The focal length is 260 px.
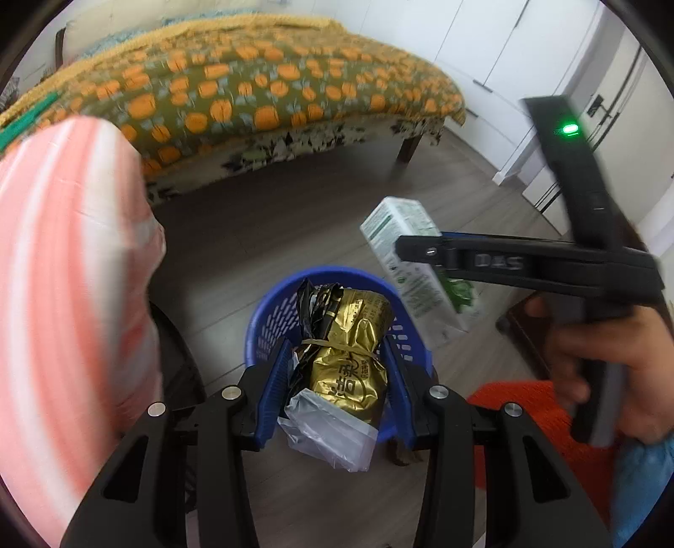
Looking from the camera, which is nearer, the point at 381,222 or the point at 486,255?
the point at 486,255

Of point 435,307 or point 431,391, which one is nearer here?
point 431,391

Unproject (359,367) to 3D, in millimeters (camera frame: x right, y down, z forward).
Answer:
(10, 37, 107)

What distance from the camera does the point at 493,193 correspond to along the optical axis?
48.31 inches

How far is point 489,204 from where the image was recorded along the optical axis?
1.140 m

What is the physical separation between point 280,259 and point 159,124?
0.446 meters

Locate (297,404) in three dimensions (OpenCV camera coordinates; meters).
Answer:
(-0.016, 0.049, 0.095)

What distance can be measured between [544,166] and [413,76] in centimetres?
141.0

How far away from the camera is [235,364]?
50.6 cm

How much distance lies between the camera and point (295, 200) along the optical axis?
2.561 ft

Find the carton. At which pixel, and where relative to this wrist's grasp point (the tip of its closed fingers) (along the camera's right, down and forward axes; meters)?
[421, 289], offset (0.060, -0.029, 0.046)

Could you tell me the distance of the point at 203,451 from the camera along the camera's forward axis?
5.0 cm

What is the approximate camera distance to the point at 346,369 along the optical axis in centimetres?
10.7

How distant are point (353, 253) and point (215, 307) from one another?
399 mm

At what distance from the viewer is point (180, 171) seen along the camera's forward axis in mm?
447

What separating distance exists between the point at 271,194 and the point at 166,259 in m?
0.379

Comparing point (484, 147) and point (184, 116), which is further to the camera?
point (484, 147)

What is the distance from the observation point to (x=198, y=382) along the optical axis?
45.3 centimetres

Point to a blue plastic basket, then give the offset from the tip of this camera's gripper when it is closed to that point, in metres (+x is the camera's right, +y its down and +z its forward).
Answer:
(270, 321), offset (-0.096, 0.021, 0.229)
